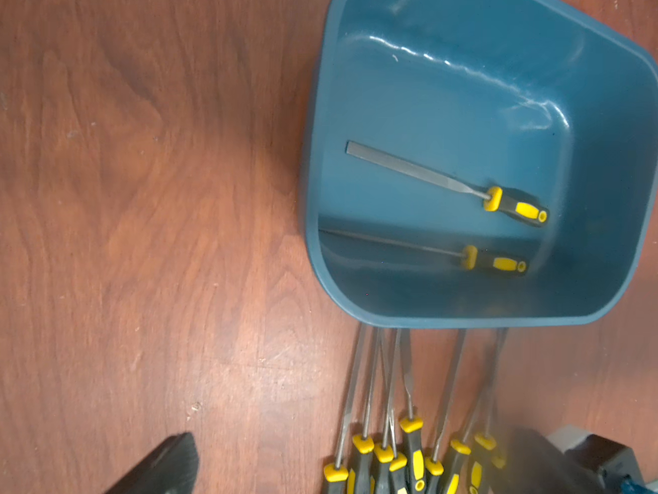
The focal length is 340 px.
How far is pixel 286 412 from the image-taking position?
0.234 metres

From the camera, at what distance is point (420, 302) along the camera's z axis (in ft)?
0.642

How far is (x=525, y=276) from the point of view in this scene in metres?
0.264

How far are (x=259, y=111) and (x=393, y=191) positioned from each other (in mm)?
97

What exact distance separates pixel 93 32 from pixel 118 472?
22.2 cm

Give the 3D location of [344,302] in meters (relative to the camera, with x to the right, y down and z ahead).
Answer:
(0.008, 0.025, 0.160)

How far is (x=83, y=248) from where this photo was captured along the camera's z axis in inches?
7.24

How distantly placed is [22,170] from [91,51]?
6.2 centimetres

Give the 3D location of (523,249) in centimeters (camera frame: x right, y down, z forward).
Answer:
(16.4, 0.2, 27.0)

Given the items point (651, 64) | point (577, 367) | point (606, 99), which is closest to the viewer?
point (651, 64)

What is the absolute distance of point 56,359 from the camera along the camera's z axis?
18.8cm

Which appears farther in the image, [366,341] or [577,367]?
[577,367]

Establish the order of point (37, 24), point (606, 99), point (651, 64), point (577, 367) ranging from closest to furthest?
point (37, 24) → point (651, 64) → point (606, 99) → point (577, 367)

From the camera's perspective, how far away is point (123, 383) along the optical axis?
0.200 metres

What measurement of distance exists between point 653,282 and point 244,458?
44.5 cm

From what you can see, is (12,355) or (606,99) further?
(606,99)

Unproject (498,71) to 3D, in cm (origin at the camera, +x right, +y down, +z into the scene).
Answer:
(12.0, -11.6, 22.9)

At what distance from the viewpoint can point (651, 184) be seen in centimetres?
21.8

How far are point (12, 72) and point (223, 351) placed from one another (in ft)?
0.533

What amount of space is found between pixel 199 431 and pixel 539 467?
0.662ft

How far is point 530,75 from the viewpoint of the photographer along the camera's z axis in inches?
9.04

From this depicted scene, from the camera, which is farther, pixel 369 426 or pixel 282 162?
pixel 369 426

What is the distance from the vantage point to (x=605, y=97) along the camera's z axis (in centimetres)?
22.6
